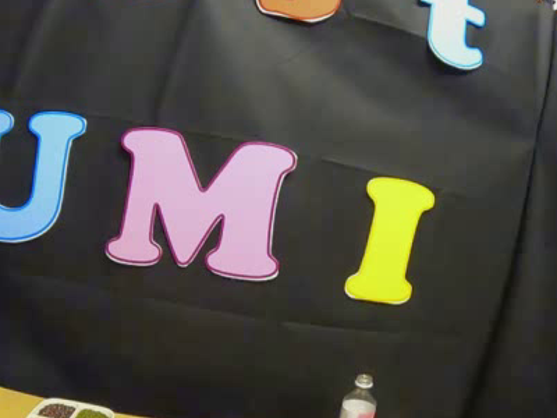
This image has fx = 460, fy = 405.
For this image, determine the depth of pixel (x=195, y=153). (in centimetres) 89.0cm
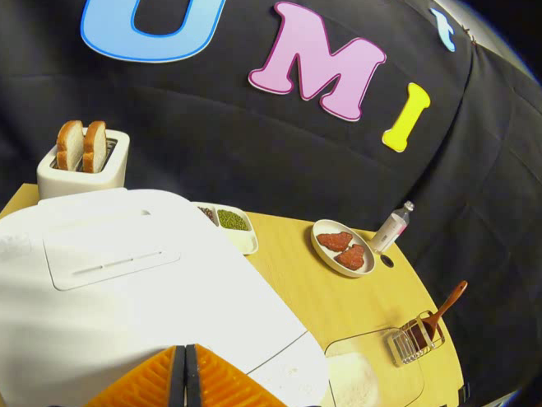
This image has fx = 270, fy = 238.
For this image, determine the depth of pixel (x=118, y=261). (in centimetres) 16.8cm
